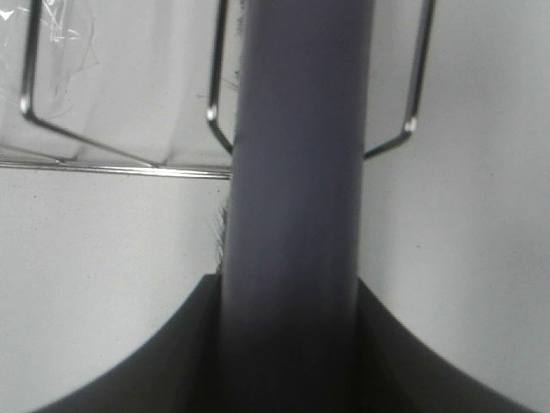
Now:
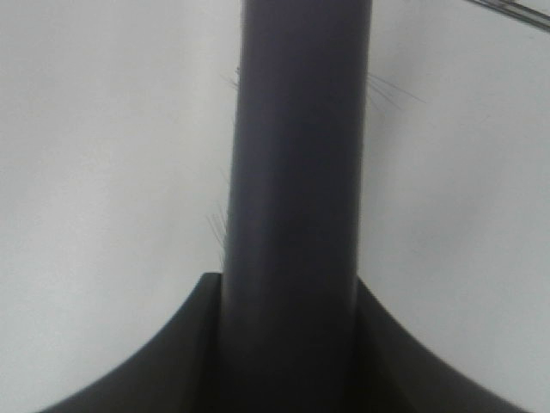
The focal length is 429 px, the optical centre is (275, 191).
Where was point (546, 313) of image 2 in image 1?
out of view
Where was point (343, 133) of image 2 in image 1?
moved
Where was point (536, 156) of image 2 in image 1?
hidden
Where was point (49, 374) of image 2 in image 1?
out of view
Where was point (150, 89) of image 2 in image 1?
out of view
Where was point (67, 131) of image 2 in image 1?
out of view
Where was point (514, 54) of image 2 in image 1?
[212, 223]
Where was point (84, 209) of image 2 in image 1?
out of view
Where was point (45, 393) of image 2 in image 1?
out of view
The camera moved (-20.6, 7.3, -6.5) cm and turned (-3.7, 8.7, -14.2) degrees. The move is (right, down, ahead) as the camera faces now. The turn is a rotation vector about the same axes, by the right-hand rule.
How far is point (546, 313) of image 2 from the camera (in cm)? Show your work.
Same point in image 1: out of view, so can't triangulate
Depth by eye ≈ 27.9 cm
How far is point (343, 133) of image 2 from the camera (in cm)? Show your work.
Same point in image 1: it moved, so can't triangulate
Depth by eye ≈ 9.2 cm
